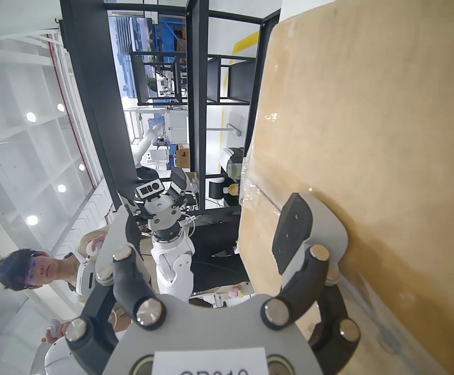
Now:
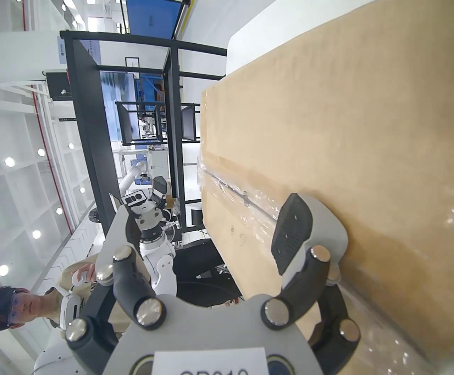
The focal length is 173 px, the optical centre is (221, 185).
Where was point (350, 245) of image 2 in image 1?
moved
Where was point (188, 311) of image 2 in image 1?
on the gripper
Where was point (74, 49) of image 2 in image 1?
out of view
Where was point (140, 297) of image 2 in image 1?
on the gripper
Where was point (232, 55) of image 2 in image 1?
out of view
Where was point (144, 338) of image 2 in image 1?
on the gripper
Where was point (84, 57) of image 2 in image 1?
out of view
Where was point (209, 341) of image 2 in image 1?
on the gripper
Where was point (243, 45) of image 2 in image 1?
out of view
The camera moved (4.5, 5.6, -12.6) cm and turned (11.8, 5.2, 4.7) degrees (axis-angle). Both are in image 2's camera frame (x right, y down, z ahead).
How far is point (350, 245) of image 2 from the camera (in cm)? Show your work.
In image 1: it moved, so can't triangulate
Depth by eye ~ 8.5 cm
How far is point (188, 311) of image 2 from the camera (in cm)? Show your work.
In image 1: it moves with the camera, so can't triangulate
Depth by eye ~ 5.5 cm
